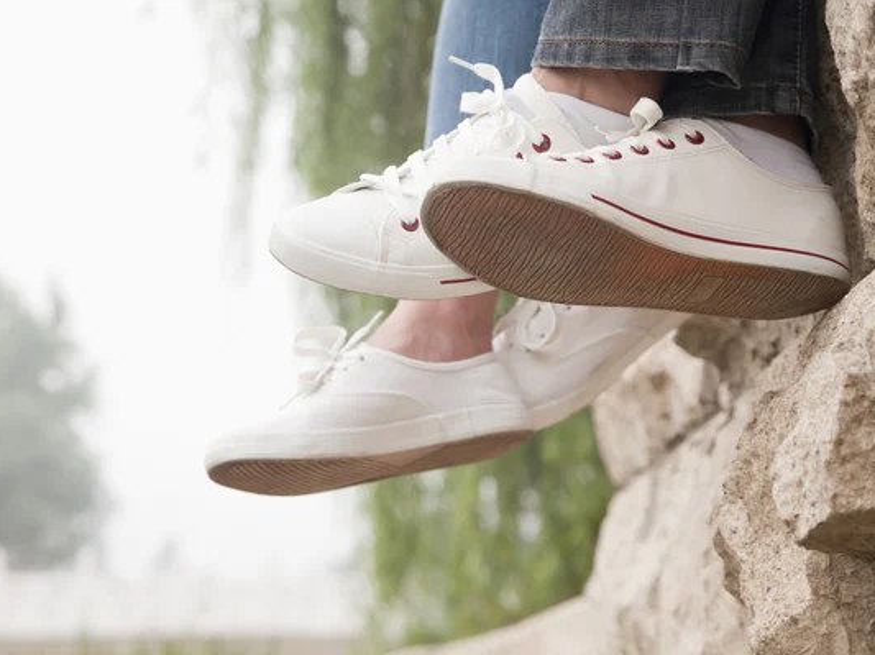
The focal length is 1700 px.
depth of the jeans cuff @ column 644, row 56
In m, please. 1.123m
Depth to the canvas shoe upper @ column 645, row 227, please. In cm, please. 107.6cm
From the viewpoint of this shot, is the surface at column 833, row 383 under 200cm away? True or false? true
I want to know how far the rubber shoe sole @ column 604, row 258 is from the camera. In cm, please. 107.9cm
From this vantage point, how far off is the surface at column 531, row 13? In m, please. 1.346m
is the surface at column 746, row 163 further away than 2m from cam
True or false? false
